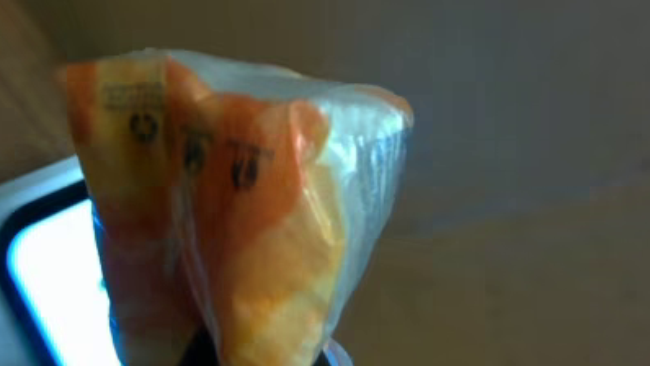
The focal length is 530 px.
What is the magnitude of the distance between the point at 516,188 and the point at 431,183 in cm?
3.1

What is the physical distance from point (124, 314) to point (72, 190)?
5.6 cm

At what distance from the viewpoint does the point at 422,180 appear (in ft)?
0.72

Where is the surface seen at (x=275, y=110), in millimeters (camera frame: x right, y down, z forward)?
(-7, -9, 68)

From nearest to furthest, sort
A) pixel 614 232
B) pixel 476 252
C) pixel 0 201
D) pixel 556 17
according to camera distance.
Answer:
1. pixel 0 201
2. pixel 556 17
3. pixel 614 232
4. pixel 476 252

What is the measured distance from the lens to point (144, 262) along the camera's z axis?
0.09 meters

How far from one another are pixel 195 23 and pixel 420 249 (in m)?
0.14

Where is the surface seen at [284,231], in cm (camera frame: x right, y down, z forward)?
(-0.5, 0.6, 7.0)

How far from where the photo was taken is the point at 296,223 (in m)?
0.07

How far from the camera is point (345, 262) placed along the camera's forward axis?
7.6 cm

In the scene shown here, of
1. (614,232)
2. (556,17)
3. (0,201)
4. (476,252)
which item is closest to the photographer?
(0,201)

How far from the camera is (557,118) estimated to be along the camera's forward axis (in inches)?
7.62

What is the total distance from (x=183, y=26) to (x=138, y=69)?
0.17 m

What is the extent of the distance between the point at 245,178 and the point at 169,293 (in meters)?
0.04

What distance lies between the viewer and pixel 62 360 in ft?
0.43

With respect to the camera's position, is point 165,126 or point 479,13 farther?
point 479,13

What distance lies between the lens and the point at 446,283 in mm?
234

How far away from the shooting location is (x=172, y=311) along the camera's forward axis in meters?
0.09

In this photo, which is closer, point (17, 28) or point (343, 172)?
point (343, 172)

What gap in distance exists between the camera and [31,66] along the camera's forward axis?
22.3cm

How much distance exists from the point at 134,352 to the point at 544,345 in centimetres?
18.4

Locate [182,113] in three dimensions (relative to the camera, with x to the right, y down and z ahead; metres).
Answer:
(-0.021, -0.010, 0.075)

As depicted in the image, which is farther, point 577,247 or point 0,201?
point 577,247
